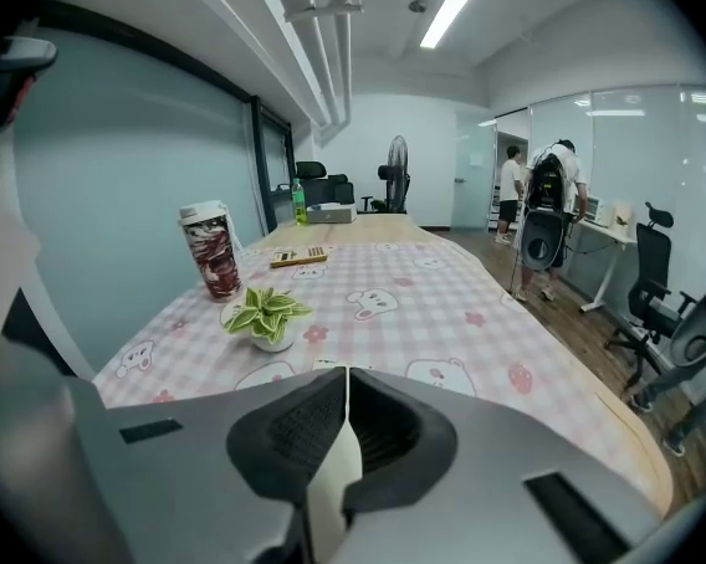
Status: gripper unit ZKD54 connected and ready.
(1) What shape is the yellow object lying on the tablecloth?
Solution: It is a flat rectangle.
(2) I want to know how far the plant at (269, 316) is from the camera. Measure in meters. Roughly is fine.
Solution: 0.2
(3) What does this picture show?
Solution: It shows a wide-angle view from a gripper over a table with a checked cloth in an office, with people standing off to the right.
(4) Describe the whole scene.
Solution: A gripper reaches over a long table with a pink and white checked tablecloth, which holds a small potted plant, a patterned cup with a white lid, a yellow calculator-like object and a green bottle. Behind the table are black office chairs and a standing fan. On the right, people stand near a white desk in a room with frosted glass walls.
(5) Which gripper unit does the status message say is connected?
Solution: Unit ZKD54
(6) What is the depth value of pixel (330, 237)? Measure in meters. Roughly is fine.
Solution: 0.7
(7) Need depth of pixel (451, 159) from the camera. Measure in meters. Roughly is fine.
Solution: 2.7
